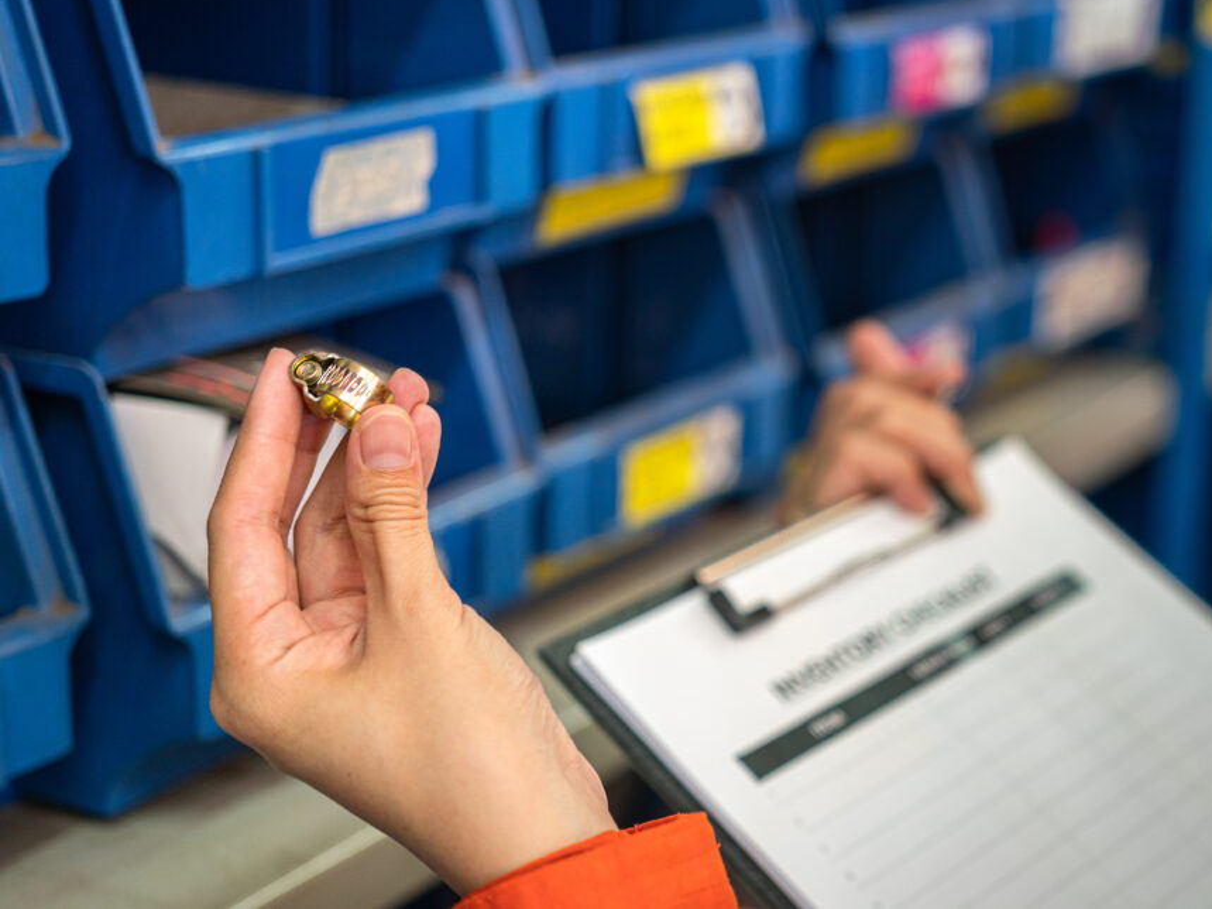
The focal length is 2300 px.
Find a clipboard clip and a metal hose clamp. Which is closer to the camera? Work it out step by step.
Clipboard clip: at (819, 556), depth ≈ 90.5 cm
Metal hose clamp: at (339, 387), depth ≈ 72.1 cm
Comparison: 72.1 < 90.5
Answer: metal hose clamp
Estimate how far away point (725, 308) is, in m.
1.144
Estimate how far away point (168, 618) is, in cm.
81.7
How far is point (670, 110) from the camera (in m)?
1.010
